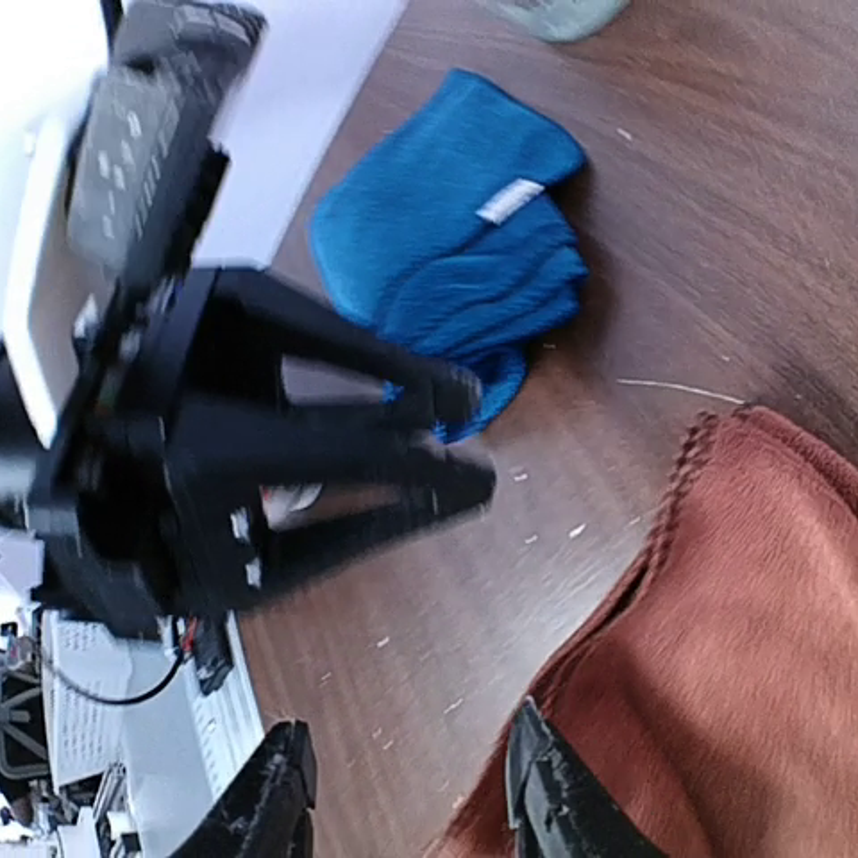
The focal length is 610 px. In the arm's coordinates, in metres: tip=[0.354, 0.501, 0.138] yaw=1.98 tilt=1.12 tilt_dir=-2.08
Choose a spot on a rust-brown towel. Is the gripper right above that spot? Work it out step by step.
Rust-brown towel: at (760, 692)
Going straight down, the gripper lands at: (655, 701)
Error right in the image ≈ 0.028 m
Error up in the image ≈ 0.000 m
Image right, in the arm's axes = (cos(yaw), sin(yaw)) = (cos(1.98), sin(1.98)) = (-0.398, 0.917)
Image up, in the arm's axes = (-sin(yaw), cos(yaw)) = (-0.917, -0.398)
Move = error right × image right + error up × image up = 0.028 × (-0.398, 0.917) + 0.000 × (-0.917, -0.398) = (-0.011, 0.026) m
New position = tip + move = (0.354, 0.501) + (-0.011, 0.026) = (0.343, 0.527) m
Distance to move = √((-0.011)² + 0.026²) = 0.028 m
Lined up (within 0.02 m)? 0.028 ≥ 0.02, so no
